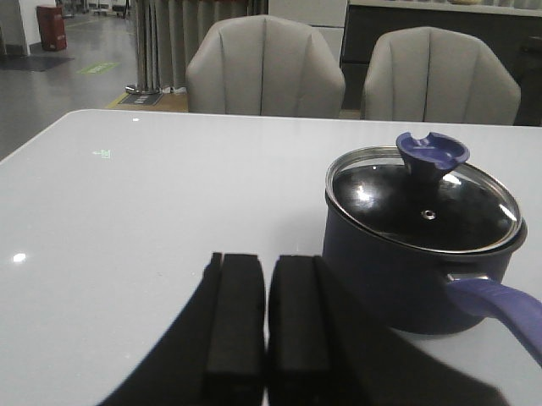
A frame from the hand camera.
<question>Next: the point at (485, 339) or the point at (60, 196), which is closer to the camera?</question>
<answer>point at (485, 339)</answer>
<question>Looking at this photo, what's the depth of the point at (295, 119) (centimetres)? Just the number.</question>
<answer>88.8</answer>
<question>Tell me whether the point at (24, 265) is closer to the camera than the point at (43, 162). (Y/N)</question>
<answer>Y</answer>
